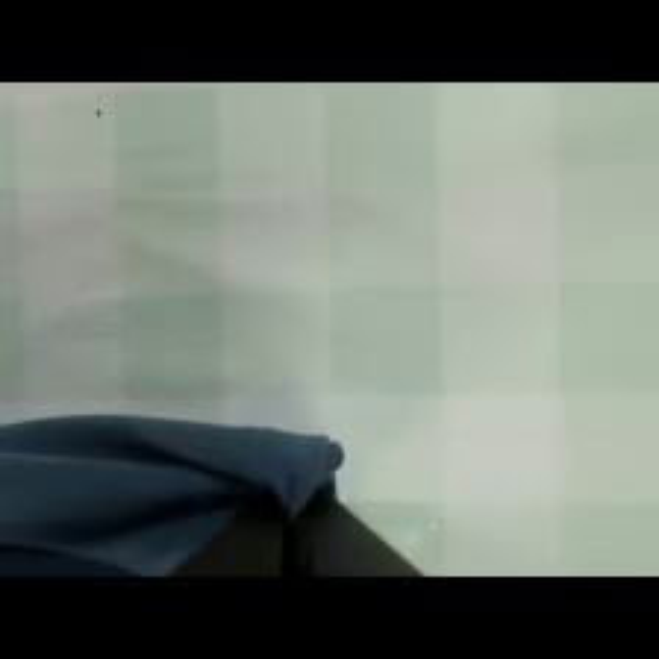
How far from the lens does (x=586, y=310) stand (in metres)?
0.234

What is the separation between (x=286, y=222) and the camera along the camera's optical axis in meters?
0.249

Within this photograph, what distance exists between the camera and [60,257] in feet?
0.854

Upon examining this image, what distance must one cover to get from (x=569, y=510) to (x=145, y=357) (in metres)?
0.163

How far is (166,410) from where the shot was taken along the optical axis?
25.5 cm

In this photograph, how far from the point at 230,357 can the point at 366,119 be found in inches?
3.95

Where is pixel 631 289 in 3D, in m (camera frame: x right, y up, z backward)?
(0.118, 0.026, -0.231)

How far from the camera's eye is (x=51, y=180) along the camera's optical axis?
26.1 cm

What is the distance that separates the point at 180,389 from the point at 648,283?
16.9cm

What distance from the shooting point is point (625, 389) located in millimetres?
234

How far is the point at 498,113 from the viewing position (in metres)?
0.240

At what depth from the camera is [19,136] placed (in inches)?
10.33

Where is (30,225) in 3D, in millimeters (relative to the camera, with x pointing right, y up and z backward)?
(-99, 55, -262)

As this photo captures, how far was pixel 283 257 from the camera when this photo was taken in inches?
9.78

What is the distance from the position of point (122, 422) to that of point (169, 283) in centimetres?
5.5

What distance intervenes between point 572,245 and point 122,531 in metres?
0.189

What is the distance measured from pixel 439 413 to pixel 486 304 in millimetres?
42

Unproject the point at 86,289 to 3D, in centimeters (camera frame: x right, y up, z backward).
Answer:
(-7.6, 2.9, -25.8)
